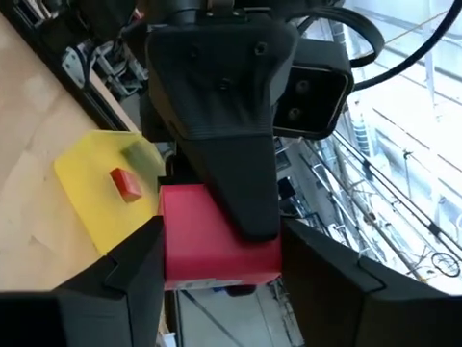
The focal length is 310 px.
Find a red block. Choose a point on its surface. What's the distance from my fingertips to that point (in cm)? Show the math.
Where the fingertips would meet: at (221, 228), depth ~ 10.9 cm
Red block: at (126, 182), depth ~ 50.1 cm
Forward = object depth - fingertip depth = 50.1 - 10.9 = 39.2 cm
Right of the fingertips ~ -11.4 cm
Down from the fingertips ~ -0.6 cm
Total distance = sqrt(forward**2 + right**2 + down**2) = sqrt(39.2**2 + (-11.4)**2 + (-0.6)**2) = 40.8 cm
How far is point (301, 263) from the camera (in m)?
0.083
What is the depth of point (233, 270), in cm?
9.7
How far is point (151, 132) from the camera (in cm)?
17.9
